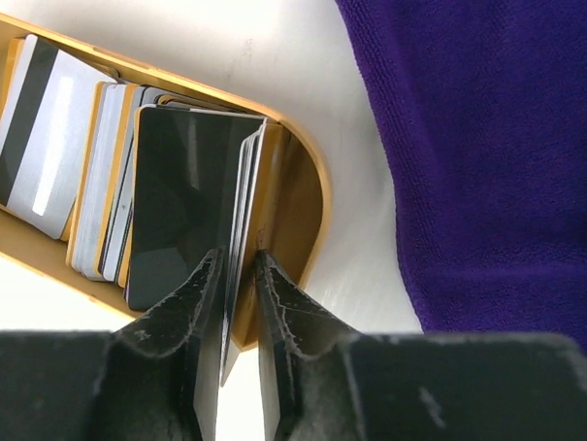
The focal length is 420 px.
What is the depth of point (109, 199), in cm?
17.6
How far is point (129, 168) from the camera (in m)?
0.170
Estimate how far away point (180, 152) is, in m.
0.153
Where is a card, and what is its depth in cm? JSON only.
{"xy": [38, 147], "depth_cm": 19.9}
